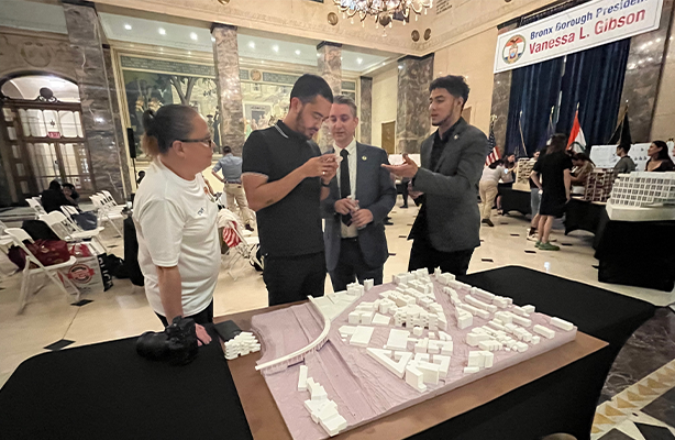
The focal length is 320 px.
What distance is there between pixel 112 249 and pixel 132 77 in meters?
7.51

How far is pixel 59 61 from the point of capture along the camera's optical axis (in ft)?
31.7

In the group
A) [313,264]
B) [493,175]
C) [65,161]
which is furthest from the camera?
[65,161]

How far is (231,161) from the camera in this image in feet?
21.1

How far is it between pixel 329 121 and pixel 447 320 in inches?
48.3

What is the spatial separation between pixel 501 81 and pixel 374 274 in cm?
932

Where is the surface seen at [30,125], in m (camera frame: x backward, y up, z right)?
(-10.45, 3.11, -10.18)

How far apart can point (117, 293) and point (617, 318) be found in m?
4.33

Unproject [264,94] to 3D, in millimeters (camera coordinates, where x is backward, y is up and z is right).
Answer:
(-11969, 4775, -2774)

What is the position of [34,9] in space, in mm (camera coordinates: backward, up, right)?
(-7895, 5268, -7579)

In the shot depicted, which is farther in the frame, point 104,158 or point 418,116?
point 418,116

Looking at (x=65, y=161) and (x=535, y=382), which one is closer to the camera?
(x=535, y=382)

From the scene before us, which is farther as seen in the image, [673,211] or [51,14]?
[51,14]

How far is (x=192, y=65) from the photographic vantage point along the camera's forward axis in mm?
10750

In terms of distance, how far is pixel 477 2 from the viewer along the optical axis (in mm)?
9195

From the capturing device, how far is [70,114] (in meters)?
10.9

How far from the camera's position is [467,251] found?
5.91 feet

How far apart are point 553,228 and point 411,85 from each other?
7.13 m

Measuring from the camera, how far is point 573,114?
25.3 ft

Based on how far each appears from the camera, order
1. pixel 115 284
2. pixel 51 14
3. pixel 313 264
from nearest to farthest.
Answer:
pixel 313 264, pixel 115 284, pixel 51 14

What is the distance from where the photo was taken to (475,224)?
5.85 feet

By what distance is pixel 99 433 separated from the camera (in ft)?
2.16

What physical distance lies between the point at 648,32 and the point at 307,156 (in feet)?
27.7
